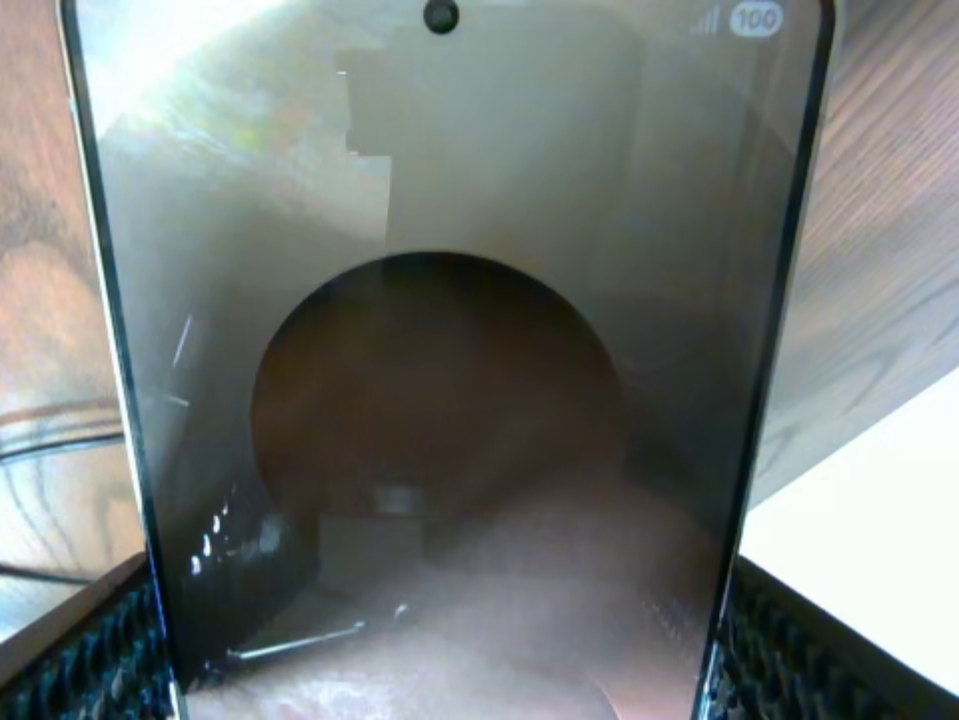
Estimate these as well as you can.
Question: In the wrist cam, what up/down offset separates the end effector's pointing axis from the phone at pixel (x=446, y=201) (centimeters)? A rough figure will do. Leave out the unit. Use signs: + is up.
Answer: +6

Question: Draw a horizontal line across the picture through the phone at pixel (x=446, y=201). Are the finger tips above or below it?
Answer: below

